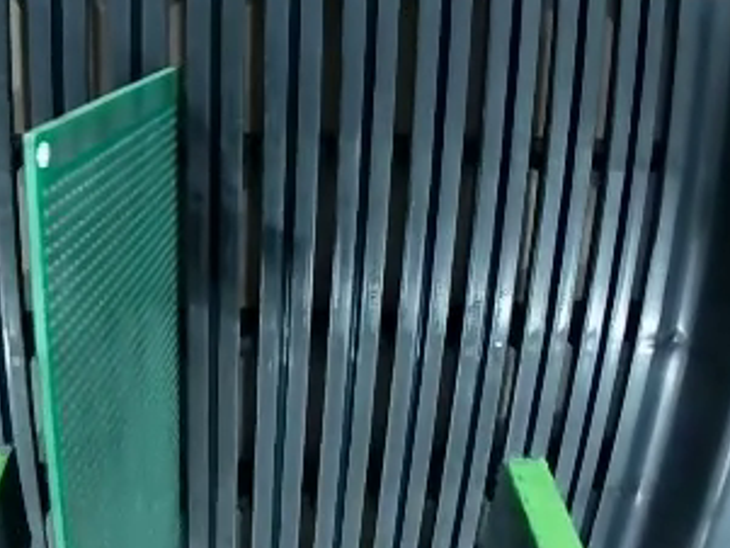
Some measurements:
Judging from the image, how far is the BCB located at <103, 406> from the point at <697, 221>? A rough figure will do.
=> 14 centimetres
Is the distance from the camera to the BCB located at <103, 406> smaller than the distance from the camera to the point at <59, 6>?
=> yes
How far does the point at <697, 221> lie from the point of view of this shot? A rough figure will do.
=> 20 centimetres
